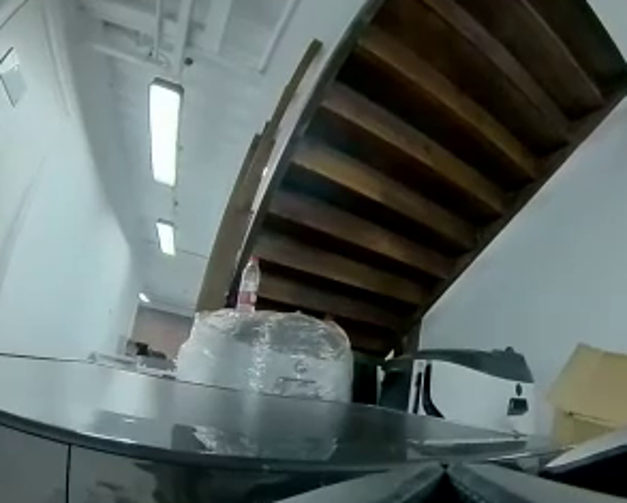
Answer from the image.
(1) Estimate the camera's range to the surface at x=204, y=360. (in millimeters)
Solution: 1002
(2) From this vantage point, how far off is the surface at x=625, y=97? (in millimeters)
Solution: 1154
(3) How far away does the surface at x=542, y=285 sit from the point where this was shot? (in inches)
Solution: 52.5
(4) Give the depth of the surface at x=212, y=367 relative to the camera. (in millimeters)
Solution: 952
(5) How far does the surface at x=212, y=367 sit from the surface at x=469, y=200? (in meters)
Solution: 1.435
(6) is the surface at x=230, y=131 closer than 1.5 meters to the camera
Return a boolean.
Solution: false
